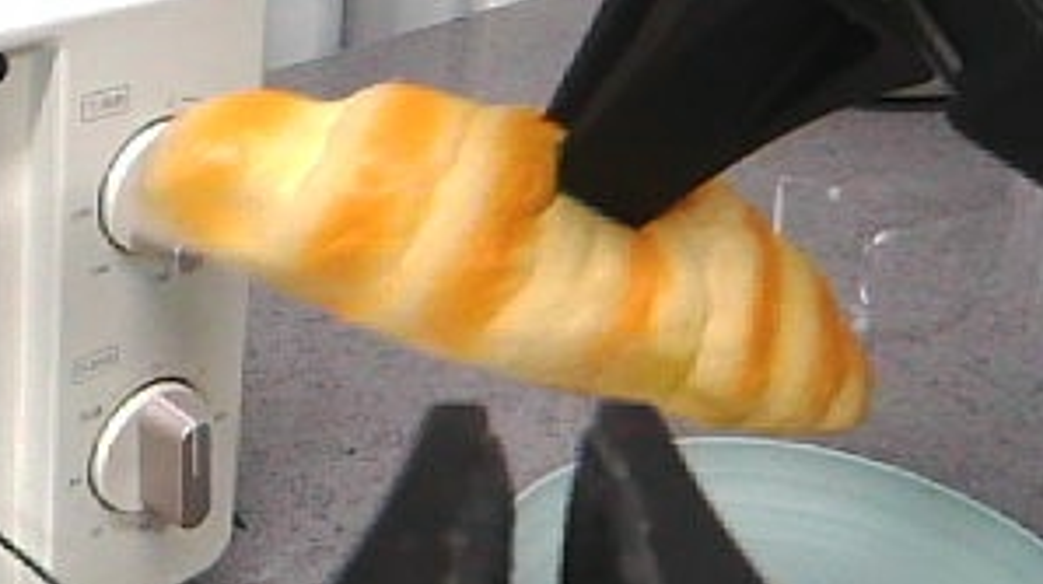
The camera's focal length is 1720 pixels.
* **length (the bread):** 0.138 meters
* **gripper opening for the bread:** 0.046 meters
* **camera depth of the bread:** 0.300 meters
